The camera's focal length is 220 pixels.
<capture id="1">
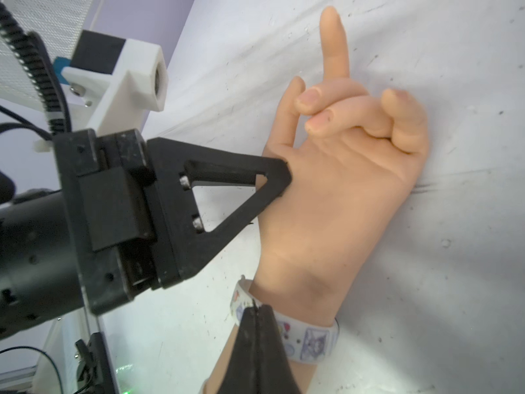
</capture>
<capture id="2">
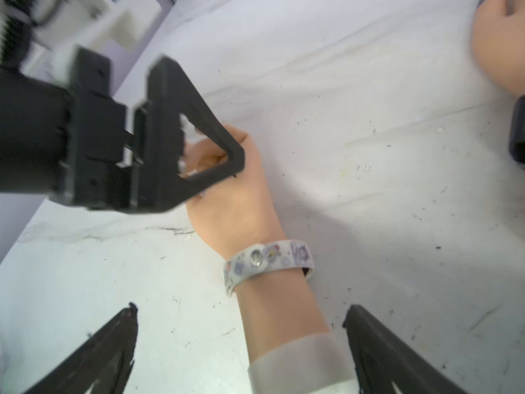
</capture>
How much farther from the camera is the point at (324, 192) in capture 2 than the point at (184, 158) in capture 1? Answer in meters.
0.084 m

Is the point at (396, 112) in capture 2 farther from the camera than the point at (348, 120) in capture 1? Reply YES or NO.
YES

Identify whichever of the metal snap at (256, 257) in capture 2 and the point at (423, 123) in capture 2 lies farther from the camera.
the point at (423, 123) in capture 2

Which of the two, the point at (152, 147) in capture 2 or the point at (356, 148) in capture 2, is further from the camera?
the point at (356, 148) in capture 2

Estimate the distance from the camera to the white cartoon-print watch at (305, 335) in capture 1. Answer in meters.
0.102 m

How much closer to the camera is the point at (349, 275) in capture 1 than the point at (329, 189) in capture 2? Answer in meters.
0.073 m

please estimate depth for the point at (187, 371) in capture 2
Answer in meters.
0.176 m

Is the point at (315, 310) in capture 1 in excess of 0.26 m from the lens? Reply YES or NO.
NO

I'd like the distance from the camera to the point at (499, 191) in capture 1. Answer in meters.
0.108 m

